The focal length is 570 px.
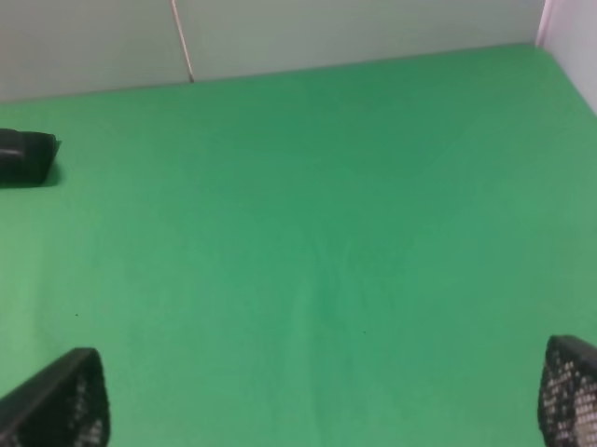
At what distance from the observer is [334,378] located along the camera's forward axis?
0.381 meters

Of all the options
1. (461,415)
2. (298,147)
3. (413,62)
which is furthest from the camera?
(413,62)

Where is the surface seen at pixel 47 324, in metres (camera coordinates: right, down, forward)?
(-0.188, 0.074, 0.426)

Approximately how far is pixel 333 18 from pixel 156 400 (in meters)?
0.431

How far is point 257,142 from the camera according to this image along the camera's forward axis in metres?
0.559

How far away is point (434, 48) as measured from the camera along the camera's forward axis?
25.48 inches

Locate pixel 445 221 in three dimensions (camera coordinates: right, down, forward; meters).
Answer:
(0.120, -0.004, 0.472)

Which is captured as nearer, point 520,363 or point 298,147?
point 520,363

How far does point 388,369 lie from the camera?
0.384 metres

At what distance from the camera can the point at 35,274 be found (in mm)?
460

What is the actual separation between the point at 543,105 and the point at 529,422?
337 mm

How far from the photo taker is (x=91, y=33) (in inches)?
23.80

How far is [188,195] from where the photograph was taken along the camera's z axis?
51.2 centimetres

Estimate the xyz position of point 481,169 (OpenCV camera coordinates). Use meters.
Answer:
(0.162, -0.050, 0.511)

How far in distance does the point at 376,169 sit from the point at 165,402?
0.890ft

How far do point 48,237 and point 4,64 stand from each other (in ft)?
0.840

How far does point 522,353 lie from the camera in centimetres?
38.6

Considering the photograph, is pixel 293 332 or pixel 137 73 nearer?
pixel 293 332

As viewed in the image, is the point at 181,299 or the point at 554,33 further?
the point at 554,33

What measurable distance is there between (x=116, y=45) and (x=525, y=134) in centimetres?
43.0

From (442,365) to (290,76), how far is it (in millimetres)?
379

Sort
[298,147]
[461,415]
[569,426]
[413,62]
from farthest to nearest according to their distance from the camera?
[413,62], [298,147], [461,415], [569,426]

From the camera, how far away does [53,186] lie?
1.741ft
